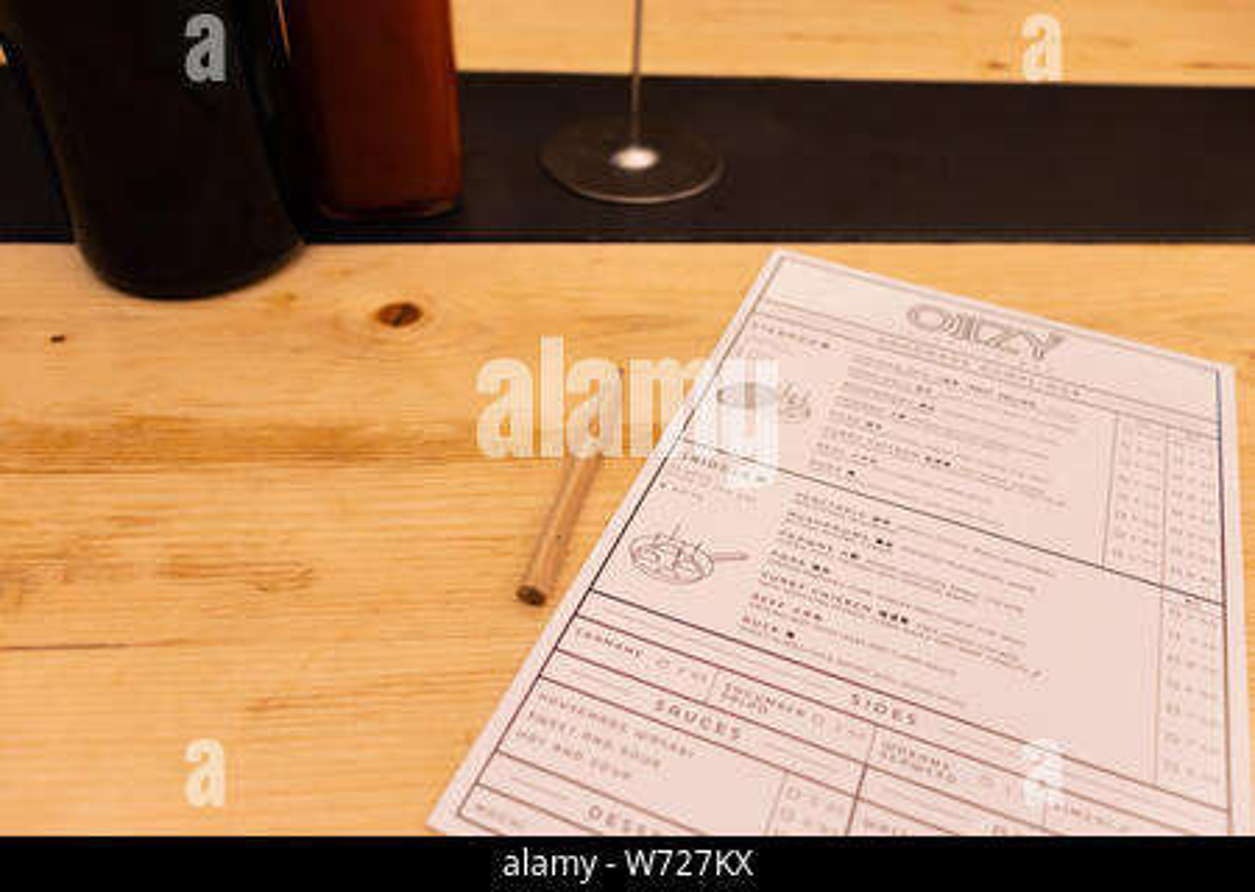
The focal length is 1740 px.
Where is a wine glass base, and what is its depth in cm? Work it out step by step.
Pixel: (631, 163)
Endpoints: (542, 154), (720, 171)
Size in pixels = sqrt((720 - 542)^2 + (171 - 154)^2) = 179 px
True size: about 7.0 cm
Distance from the camera = focal length * true size / size in pixels = 1740 * 7.0 / 179 = 68.0 cm
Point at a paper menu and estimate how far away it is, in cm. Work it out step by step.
Pixel: (902, 592)
Endpoints: (439, 804), (1236, 503)
Size in pixels = sqrt((1236 - 439)^2 + (804 - 503)^2) = 852 px
True size: about 24.6 cm
Distance from the camera = focal length * true size / size in pixels = 1740 * 24.6 / 852 = 50.2 cm
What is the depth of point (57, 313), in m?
0.597
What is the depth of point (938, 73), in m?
0.749
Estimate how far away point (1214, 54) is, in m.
0.769
